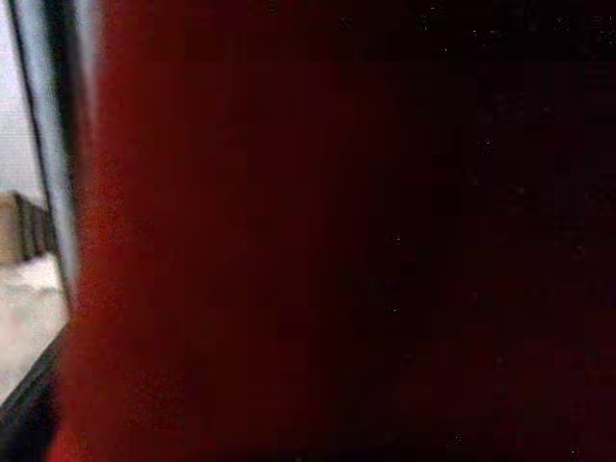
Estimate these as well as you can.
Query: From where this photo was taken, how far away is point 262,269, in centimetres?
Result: 4.2 centimetres
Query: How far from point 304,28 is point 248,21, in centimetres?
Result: 0.6 centimetres
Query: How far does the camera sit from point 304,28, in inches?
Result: 1.0 inches
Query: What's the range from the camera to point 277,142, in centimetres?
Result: 3.8 centimetres
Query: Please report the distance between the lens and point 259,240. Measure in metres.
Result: 0.041 metres
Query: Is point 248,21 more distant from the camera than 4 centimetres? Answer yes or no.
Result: no
